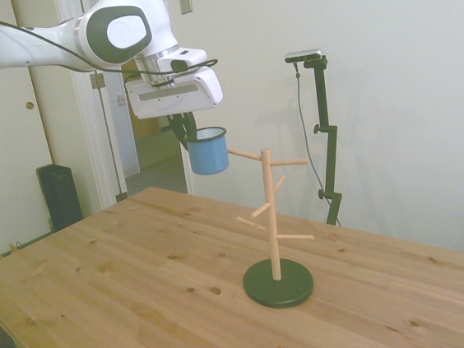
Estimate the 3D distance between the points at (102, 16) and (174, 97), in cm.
19.7
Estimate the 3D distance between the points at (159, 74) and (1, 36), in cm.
24.9
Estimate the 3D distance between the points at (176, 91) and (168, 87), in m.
0.018
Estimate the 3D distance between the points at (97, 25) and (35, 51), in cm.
13.1
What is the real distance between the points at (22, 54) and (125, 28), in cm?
17.4
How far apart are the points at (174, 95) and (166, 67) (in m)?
0.064
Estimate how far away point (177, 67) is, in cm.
57.8
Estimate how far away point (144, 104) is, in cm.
67.2
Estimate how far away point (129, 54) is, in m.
0.529
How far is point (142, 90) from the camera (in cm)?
65.5
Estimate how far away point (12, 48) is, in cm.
51.2
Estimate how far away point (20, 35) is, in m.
0.521
